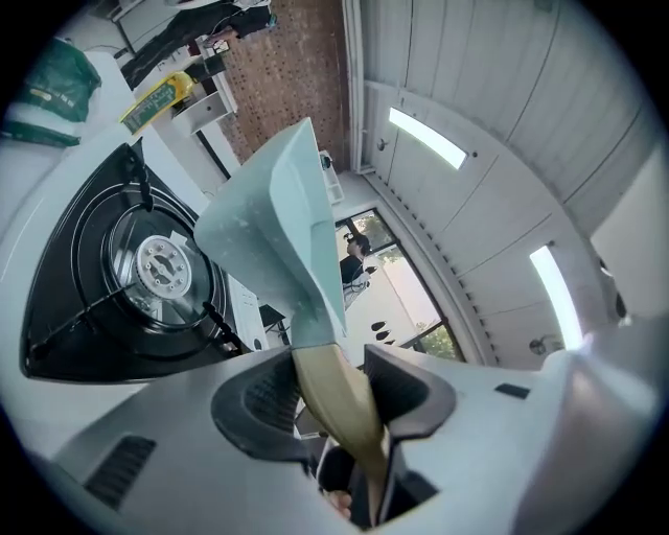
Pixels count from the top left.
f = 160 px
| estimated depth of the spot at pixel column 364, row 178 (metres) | 3.4 |
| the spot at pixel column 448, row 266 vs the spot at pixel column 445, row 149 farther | spot at pixel column 448, row 266 |
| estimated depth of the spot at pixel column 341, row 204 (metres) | 3.2 |
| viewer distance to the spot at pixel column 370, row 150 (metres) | 3.0 |
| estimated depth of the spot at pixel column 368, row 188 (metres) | 3.3 |
